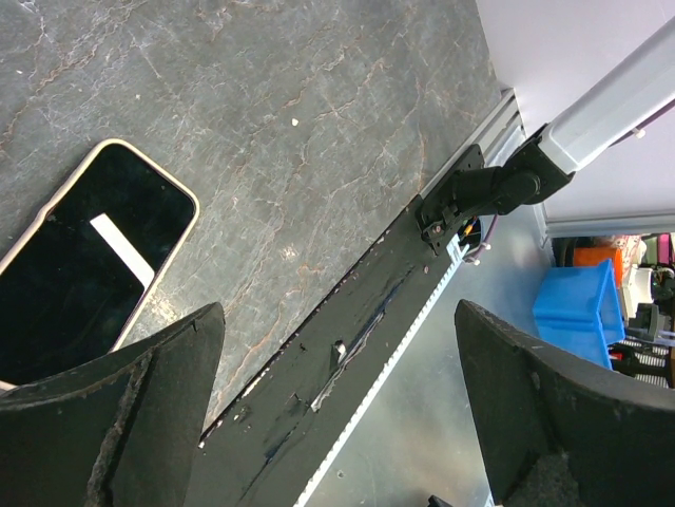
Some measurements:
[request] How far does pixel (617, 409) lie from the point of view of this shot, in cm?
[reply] Roughly 6 centimeters from the viewpoint.
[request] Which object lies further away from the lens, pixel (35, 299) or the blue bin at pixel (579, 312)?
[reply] The blue bin at pixel (579, 312) is farther.
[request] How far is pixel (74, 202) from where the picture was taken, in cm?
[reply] 24 centimeters from the camera.
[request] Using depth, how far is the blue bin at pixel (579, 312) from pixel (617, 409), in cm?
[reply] My estimate is 75 centimeters.
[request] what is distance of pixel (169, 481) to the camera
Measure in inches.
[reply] Pixel (169, 481) sits about 4 inches away.
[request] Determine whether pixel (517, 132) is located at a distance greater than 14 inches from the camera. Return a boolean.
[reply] True
